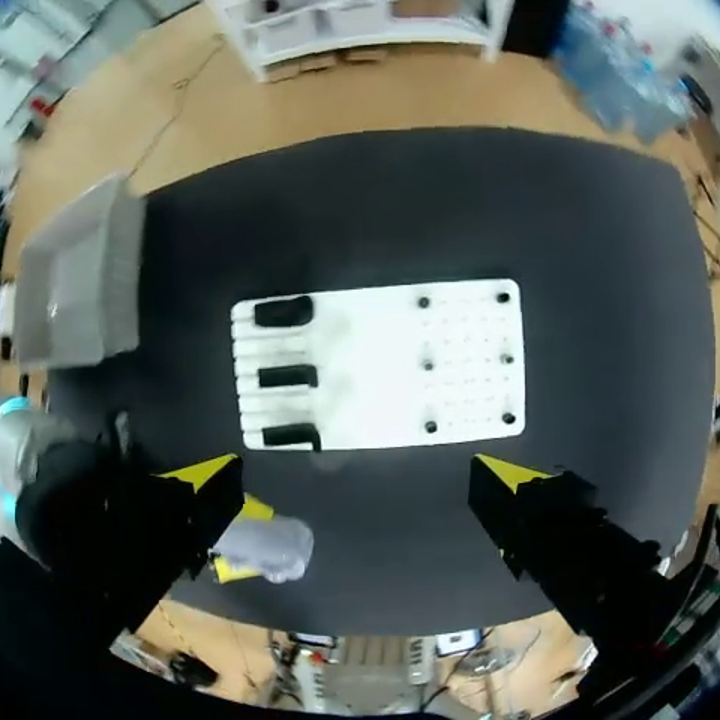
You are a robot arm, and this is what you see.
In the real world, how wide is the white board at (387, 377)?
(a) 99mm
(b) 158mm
(b)
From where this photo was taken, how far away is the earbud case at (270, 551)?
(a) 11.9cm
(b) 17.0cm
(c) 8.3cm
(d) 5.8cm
(a)
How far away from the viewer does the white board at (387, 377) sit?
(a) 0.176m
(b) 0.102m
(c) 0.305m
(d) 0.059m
(c)
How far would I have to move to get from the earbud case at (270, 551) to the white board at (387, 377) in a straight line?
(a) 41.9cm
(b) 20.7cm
(b)
